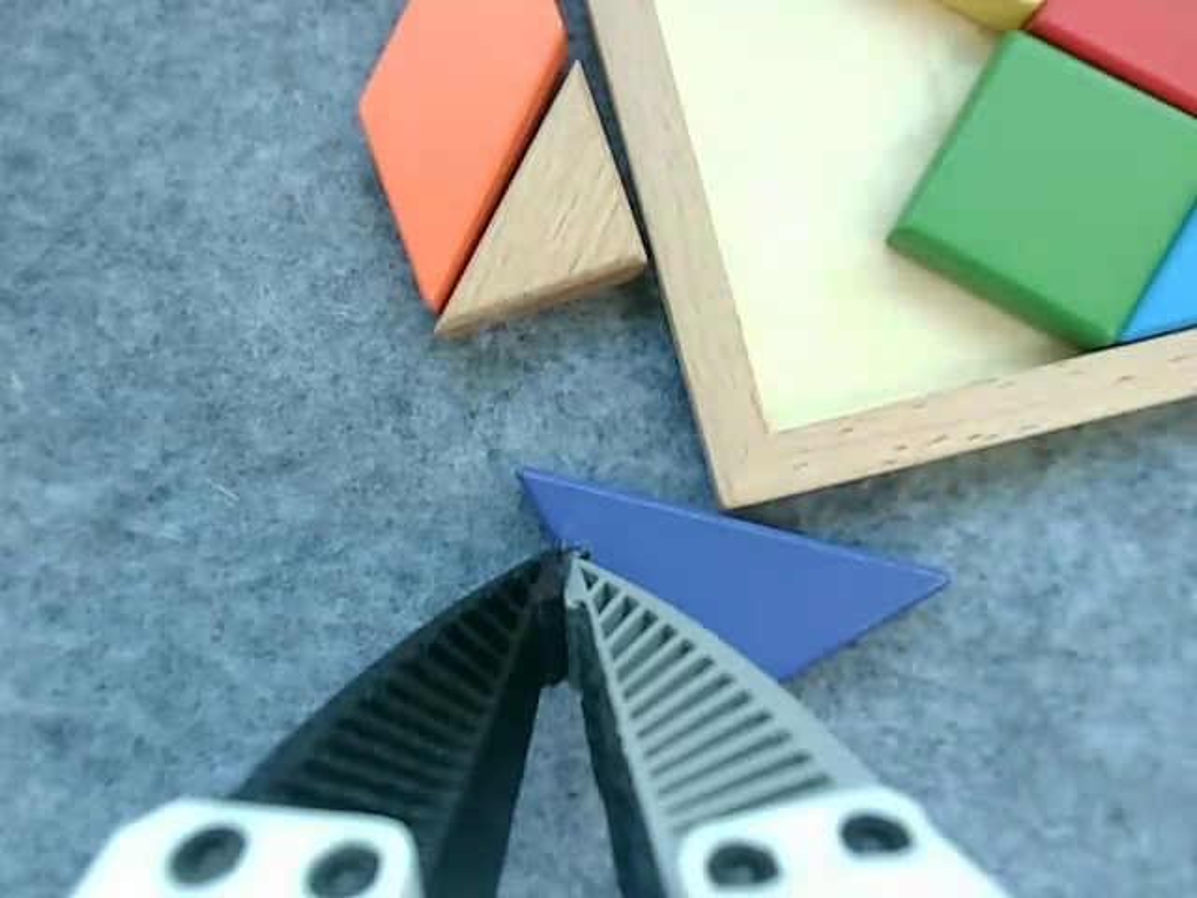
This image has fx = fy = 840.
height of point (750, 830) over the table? Its height is 0.056 m.
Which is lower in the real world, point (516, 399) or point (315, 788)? It's point (516, 399).
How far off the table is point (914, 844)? It's 0.056 m up.
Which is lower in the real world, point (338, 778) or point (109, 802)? Point (109, 802) is lower.
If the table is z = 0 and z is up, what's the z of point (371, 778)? Its height is 0.047 m.
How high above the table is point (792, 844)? Its height is 0.057 m.
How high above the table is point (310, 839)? It's 0.059 m up.
